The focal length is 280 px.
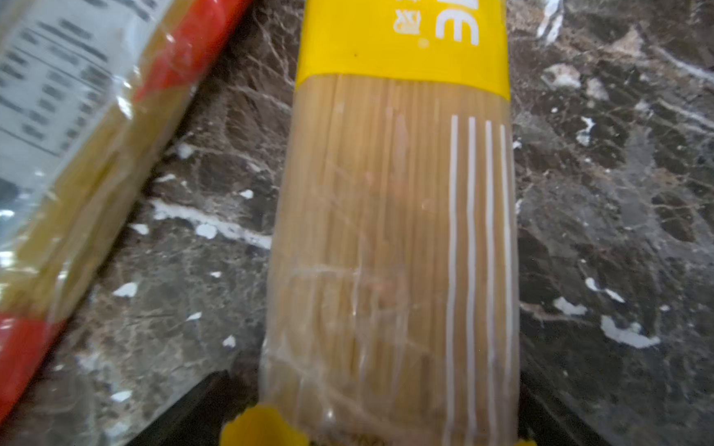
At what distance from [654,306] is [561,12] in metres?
0.127

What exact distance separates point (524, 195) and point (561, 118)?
38 millimetres

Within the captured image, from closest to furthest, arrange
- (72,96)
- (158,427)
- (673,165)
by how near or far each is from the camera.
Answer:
(158,427) → (72,96) → (673,165)

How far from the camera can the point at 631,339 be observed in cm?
9.6

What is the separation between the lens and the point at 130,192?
105 millimetres

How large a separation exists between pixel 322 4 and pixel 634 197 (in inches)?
5.51

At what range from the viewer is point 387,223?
0.078 m

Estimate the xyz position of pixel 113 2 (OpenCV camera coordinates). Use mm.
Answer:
(-77, -66, 92)

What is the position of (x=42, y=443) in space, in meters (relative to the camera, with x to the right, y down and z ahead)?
(-0.111, 0.073, 0.099)

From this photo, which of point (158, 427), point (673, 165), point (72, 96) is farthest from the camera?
point (673, 165)

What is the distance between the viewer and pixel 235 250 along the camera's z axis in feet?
0.363

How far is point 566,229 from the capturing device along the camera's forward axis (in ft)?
0.348

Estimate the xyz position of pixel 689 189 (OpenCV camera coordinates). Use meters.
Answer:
(0.135, -0.013, 0.107)

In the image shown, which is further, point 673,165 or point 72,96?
point 673,165

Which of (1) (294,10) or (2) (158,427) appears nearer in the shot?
(2) (158,427)

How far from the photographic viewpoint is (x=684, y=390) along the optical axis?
0.302 ft

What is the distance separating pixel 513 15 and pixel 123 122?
0.166 m

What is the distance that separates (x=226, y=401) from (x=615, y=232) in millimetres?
156

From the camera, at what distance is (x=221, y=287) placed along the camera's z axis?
0.108 meters

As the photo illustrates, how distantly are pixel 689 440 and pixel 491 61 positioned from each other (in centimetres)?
14.0

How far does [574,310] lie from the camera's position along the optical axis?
0.100 m

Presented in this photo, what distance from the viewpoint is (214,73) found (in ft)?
0.423

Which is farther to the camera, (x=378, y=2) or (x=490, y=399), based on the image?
(x=378, y=2)
